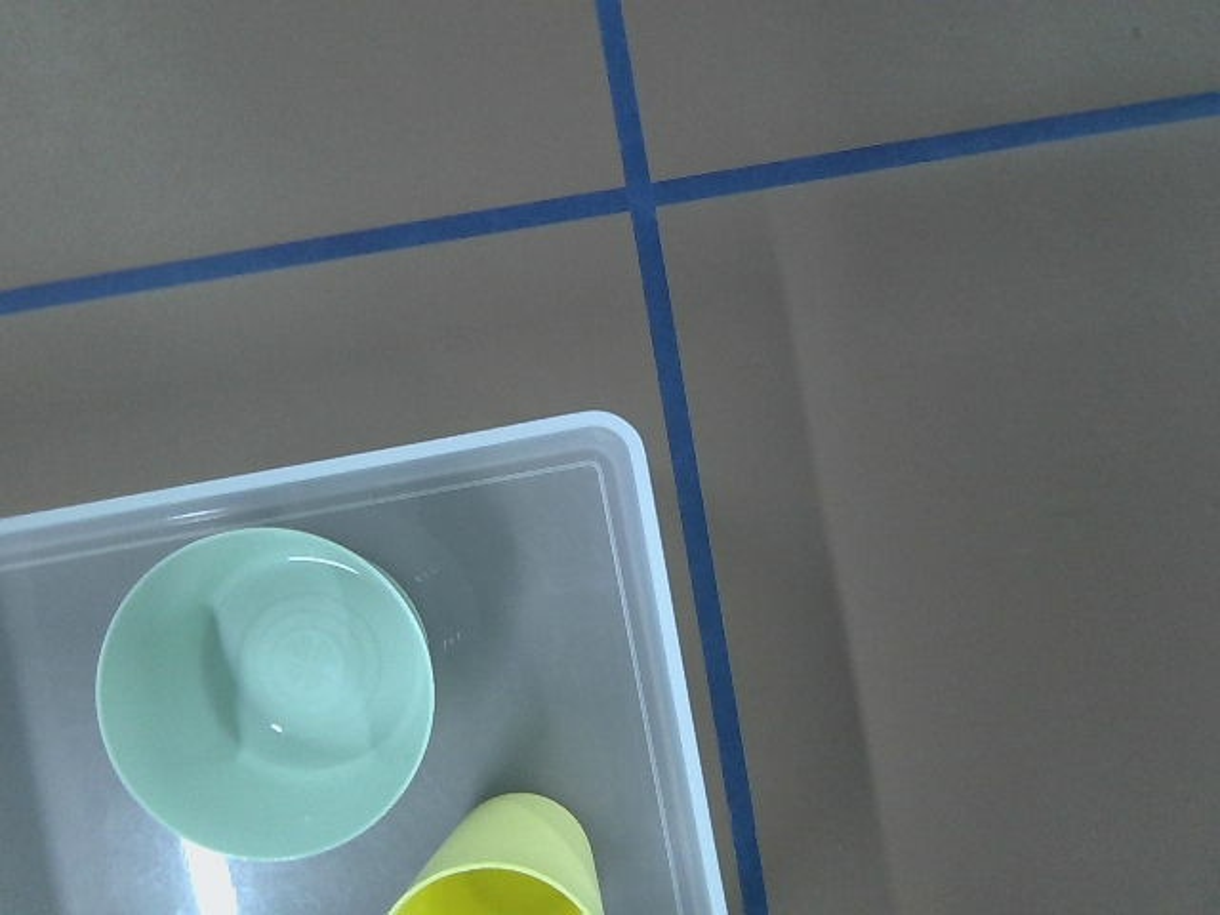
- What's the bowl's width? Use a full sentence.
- The span of the bowl from edge to edge is 11.9cm.
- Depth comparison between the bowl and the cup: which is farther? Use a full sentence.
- Out of the bowl and the cup, the one further from the camera is the bowl.
